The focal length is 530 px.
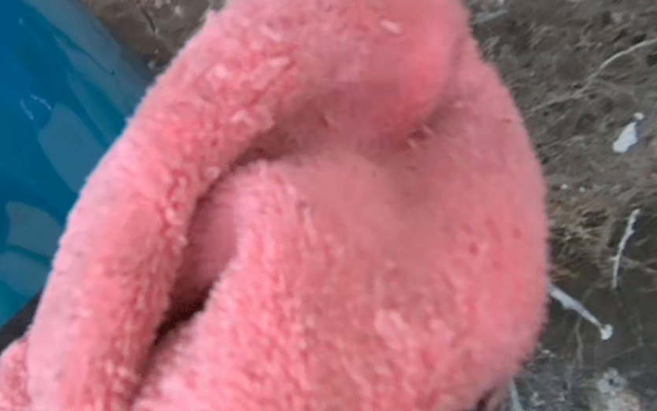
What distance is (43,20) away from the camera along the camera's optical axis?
9.40 inches

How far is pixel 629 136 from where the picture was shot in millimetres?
227

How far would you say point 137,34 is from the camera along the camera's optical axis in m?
0.27

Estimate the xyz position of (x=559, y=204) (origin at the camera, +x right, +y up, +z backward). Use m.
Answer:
(0.084, -0.001, -0.226)

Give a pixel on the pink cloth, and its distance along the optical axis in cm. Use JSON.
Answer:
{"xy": [283, 301], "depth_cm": 7.3}

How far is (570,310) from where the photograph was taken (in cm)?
22.0

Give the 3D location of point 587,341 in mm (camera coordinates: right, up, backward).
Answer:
(92, -48, -217)

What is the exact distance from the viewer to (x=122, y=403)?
0.07 metres

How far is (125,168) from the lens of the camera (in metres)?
0.08

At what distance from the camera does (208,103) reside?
8.3 centimetres

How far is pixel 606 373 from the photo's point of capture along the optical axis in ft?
0.70

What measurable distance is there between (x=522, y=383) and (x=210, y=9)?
0.21 meters
